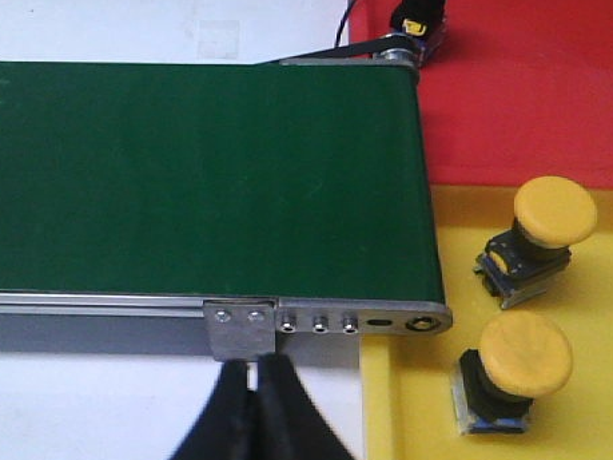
Query: Give the depth of pixel 226,83 relative to the camera.
Result: ~368 mm
Query: Quick one: depth of pixel 474,288?
Result: ~386 mm
Query: What's the z-distance of pixel 534,338 from the camera?
Result: ~288 mm
Query: Say how far pixel 160,0 is from pixel 474,288.
Result: ~324 mm
Query: Of pixel 160,0 and pixel 148,364, which one is farther from the camera?
Result: pixel 160,0
Query: Pixel 536,237 to pixel 534,338, how far?
Result: ~56 mm
